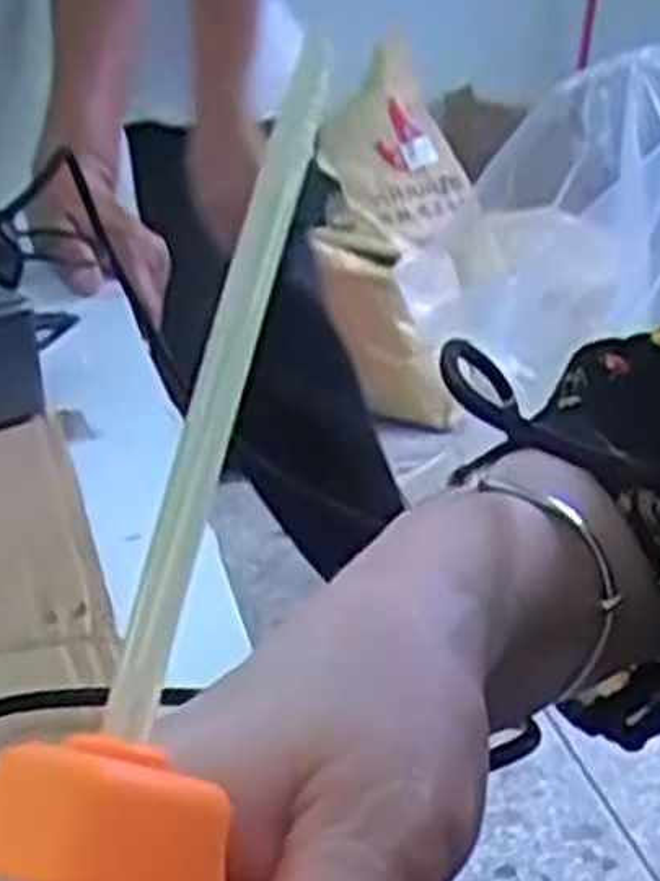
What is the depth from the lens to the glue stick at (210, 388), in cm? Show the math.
Edge pixels: (316, 38), (121, 738)
Physical span across the view ~ 11.2 cm
Span in the image = sqrt((316 - 121)**2 + (738 - 38)**2) = 727 px
Focal length ~ 1290 px
Depth = focal length * physical span / span in the image = 1290 * 11.2 / 727 = 19.9 cm
